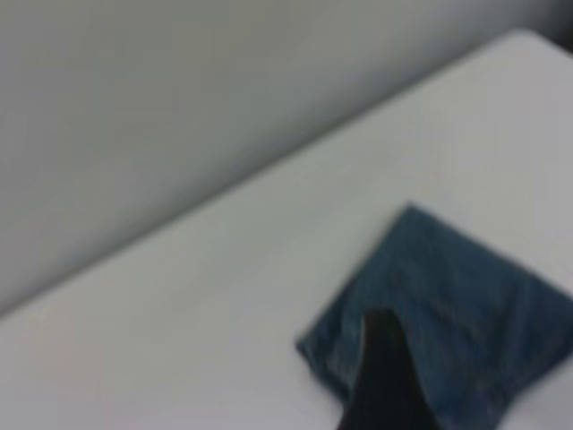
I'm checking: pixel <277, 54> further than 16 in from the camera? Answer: Yes.
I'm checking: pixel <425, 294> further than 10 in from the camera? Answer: Yes.
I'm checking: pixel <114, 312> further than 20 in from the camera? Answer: Yes.
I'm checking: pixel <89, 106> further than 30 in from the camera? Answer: No.
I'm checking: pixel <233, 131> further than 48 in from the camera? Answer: No.
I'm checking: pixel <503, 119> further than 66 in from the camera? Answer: No.
